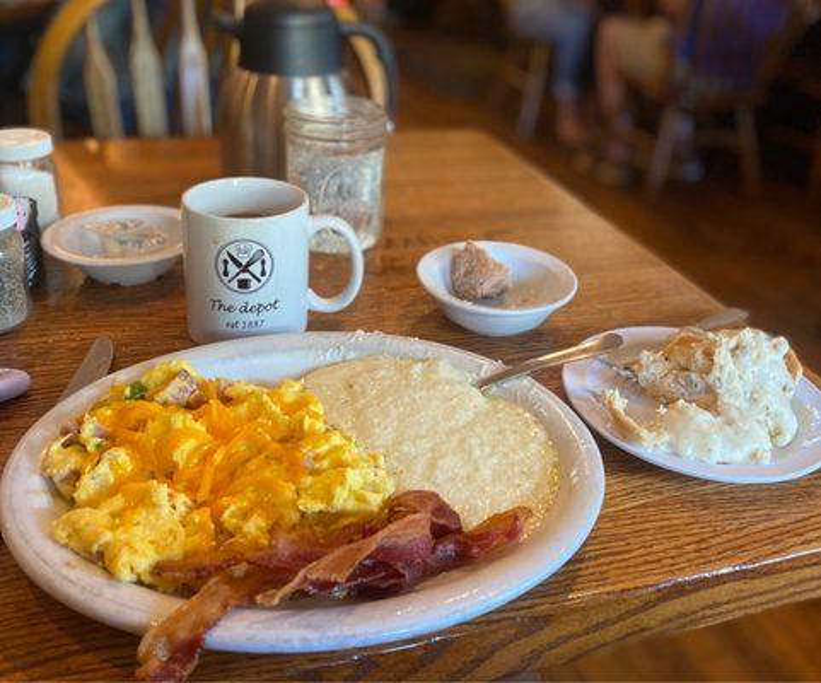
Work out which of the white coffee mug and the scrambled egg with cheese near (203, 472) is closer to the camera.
scrambled egg with cheese
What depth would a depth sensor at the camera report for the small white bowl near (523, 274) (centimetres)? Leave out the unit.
92.7
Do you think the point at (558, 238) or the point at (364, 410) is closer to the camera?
point at (364, 410)
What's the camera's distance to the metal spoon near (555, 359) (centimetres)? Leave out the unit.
79.7
